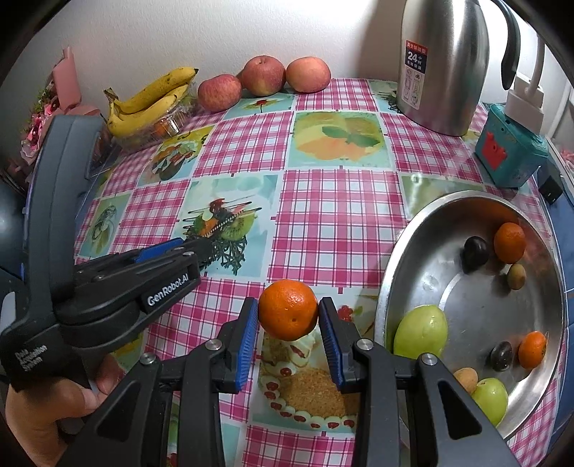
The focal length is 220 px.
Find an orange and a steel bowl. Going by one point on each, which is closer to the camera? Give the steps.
Orange: pixel (287, 304), depth: about 11.3 cm
Steel bowl: pixel (437, 265), depth: about 15.8 cm
Depths: 11.3 < 15.8
Answer: orange
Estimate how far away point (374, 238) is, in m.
0.181
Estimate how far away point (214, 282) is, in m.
0.195
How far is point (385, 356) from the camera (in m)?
0.065
